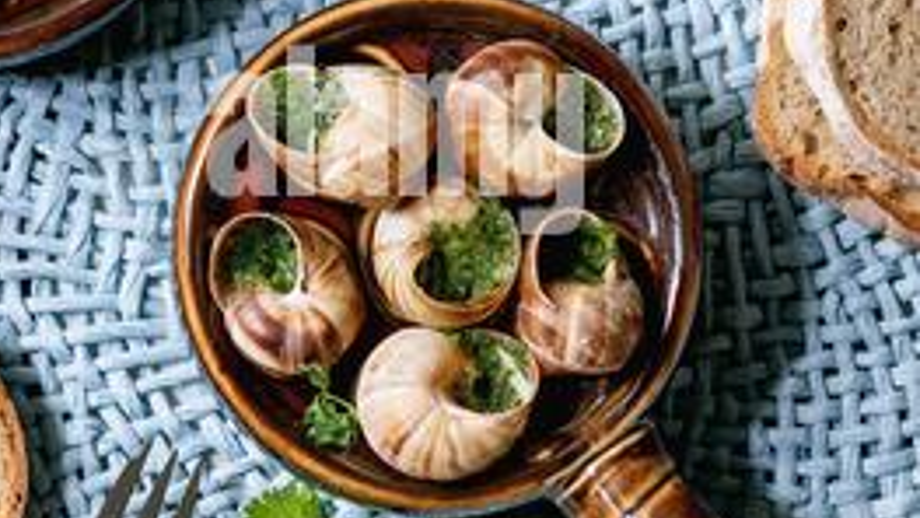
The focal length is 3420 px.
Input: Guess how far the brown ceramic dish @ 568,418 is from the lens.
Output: Depth: 84.2 cm.
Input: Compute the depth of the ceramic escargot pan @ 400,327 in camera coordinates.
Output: It's 84.2 cm away.
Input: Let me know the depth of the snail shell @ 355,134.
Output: Close to 82.4 cm.
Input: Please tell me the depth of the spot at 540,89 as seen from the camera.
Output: About 82.9 cm.
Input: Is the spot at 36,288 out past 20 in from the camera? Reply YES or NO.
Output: YES.
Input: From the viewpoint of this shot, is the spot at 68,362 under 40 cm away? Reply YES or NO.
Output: NO.
